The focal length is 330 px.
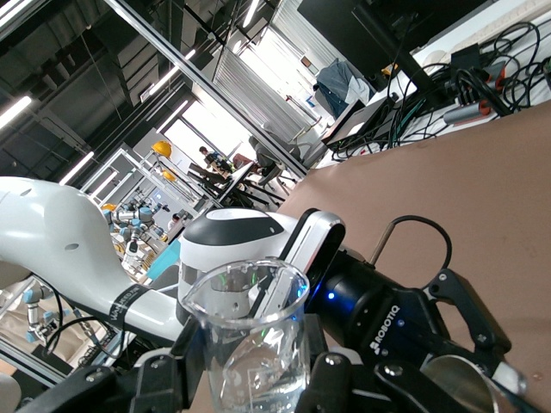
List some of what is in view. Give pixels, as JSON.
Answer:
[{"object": "beaker", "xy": [250, 344]}]

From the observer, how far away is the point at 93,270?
410mm

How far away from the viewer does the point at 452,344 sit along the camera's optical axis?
0.751 feet

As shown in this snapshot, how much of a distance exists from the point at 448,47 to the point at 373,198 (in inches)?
27.07

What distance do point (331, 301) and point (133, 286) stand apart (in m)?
0.283

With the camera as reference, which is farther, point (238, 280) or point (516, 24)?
point (516, 24)

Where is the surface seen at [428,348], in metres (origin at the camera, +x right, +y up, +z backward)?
(0.110, -0.103, -0.241)

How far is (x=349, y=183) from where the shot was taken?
37.58 inches

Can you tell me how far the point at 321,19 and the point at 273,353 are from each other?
3.551ft

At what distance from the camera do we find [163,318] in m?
0.400

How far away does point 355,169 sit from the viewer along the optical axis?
997mm

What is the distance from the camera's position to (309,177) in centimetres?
135.6

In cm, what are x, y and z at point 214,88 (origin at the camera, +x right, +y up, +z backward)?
(-24.5, 46.6, -129.4)

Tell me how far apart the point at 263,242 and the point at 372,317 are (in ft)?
0.454

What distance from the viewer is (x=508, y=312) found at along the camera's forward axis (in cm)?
34.4

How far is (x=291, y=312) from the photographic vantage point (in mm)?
134

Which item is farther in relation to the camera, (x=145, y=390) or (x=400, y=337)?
(x=400, y=337)
